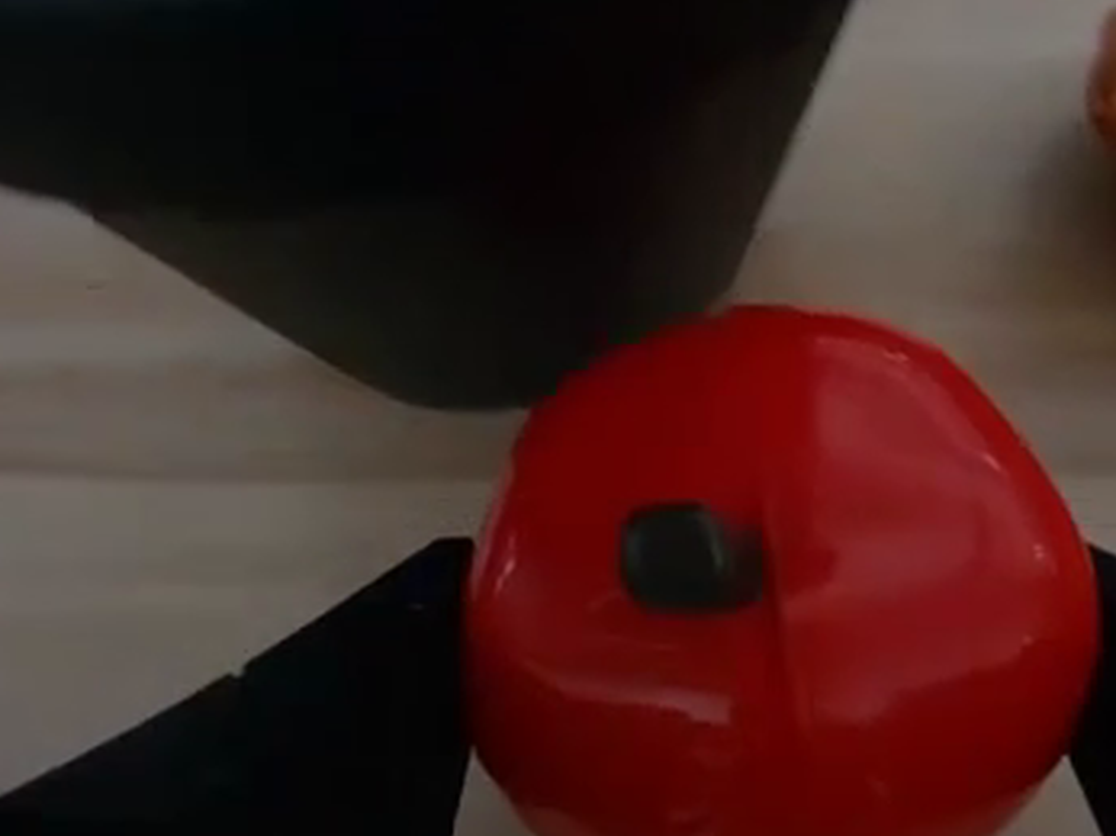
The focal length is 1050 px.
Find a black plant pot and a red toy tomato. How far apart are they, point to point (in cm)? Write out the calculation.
Black plant pot: at (442, 139), depth ~ 6.5 cm
Red toy tomato: at (783, 599), depth ~ 8.0 cm
Offset in the image plane ~ 3.9 cm
Depth offset = 8.0 - 6.5 = 1.5 cm
Distance = sqrt(offset in the image plane**2 + depth offset**2) = sqrt(3.9**2 + 1.5**2) = 4.2 cm
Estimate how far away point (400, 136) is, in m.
0.063
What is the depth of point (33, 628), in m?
0.140
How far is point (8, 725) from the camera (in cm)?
13.6
